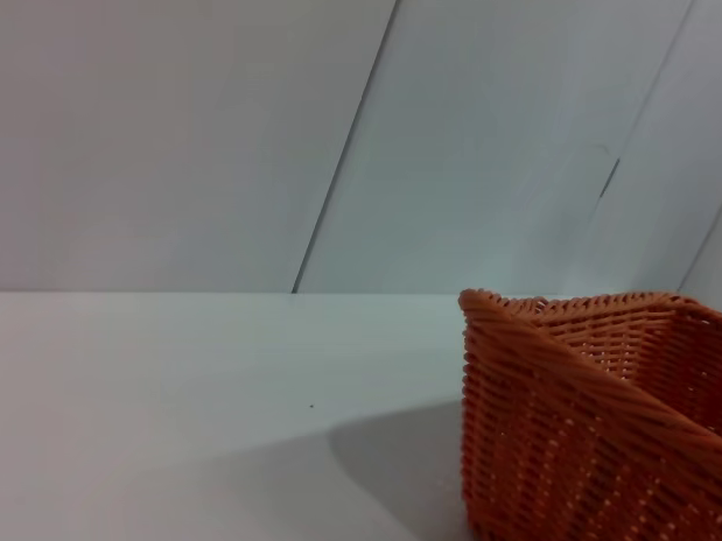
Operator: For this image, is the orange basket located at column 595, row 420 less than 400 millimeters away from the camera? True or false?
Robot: True
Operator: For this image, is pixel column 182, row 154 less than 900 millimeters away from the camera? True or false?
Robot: True
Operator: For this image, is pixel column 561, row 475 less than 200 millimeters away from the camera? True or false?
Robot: False
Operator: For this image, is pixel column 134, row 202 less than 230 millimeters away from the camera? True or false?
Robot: False
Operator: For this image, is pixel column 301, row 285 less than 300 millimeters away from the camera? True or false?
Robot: False
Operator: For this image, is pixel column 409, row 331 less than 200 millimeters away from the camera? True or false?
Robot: False
